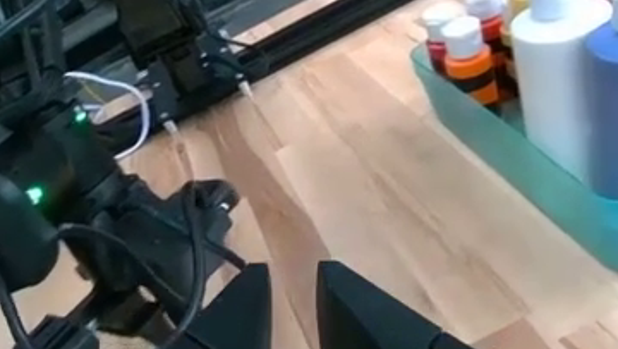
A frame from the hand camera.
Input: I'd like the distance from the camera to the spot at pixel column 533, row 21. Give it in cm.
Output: 32.3cm from the camera.
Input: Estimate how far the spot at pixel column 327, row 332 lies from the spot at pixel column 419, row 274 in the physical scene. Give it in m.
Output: About 0.314m.
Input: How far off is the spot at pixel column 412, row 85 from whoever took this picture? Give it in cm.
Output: 58.7cm or so.
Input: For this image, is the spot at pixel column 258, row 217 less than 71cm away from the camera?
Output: Yes.
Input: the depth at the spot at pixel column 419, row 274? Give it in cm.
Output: Roughly 39.7cm.
